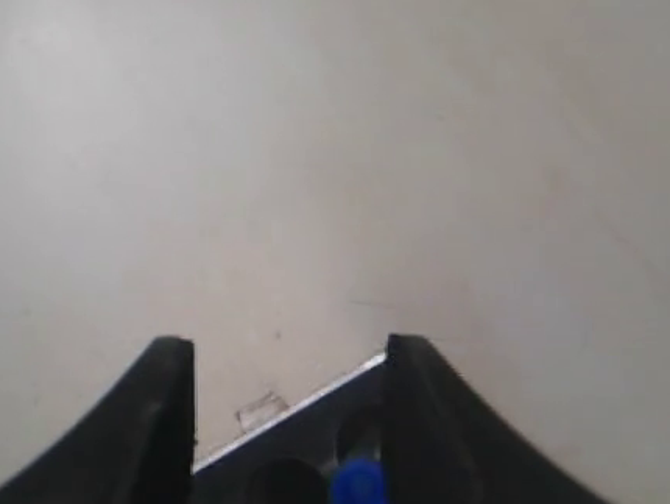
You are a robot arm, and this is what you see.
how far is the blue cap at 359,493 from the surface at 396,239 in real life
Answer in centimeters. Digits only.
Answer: 14.5
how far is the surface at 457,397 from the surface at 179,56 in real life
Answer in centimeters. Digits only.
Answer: 25.2
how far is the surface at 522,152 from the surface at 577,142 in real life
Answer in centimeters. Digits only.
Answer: 2.1
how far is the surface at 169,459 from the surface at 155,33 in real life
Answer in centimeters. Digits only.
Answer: 25.7
